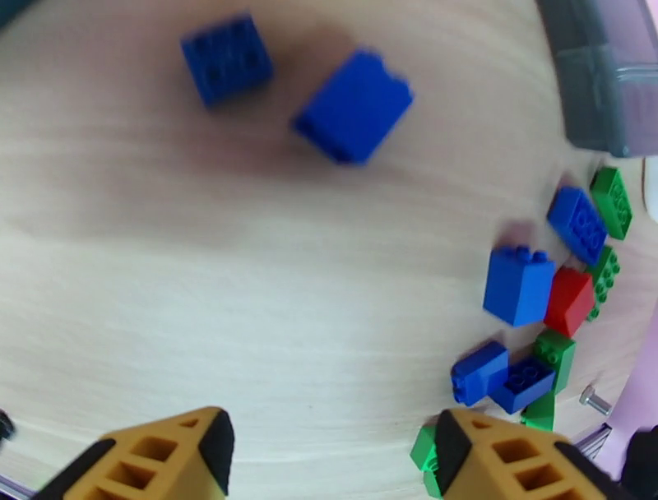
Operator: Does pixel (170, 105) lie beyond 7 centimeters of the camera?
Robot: yes
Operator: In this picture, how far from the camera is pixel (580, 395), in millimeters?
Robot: 304
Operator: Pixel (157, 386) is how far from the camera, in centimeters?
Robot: 15.8
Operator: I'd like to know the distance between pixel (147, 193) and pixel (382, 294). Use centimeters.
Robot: 12.8
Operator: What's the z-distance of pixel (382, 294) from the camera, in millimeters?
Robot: 182
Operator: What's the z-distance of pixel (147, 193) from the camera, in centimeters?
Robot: 13.6
